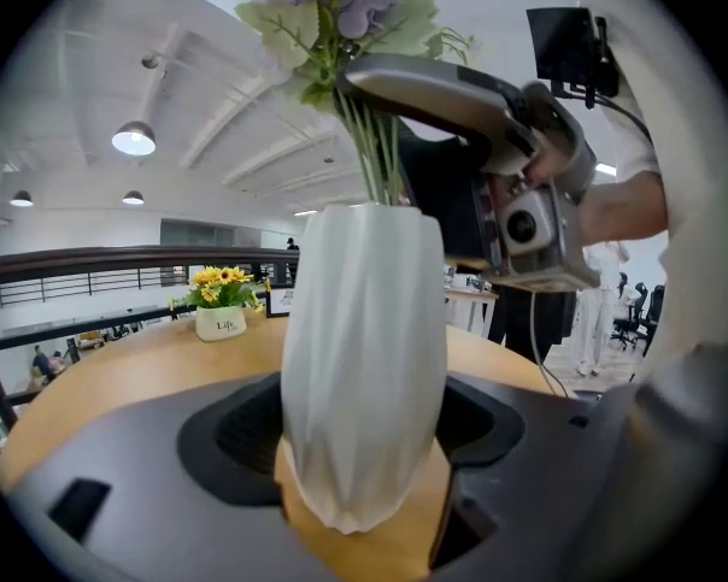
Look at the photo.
The spot at (210, 209) — depth? -> about 12.2 ft
By what amount is the spot at (254, 177) deeper than the tall white faceted vase at (365, 363)? -> about 12.3 ft
Can you tell if the spot at (357, 416) is closer to the camera than the spot at (268, 306)? (yes/no) -> yes
What's the distance from my viewpoint to the spot at (207, 241)? -> about 13.0 ft
Let me know the depth of the spot at (362, 433). -> about 0.2 ft
How far does the spot at (280, 211) lie from the point of view of this shot? -> about 17.7 ft
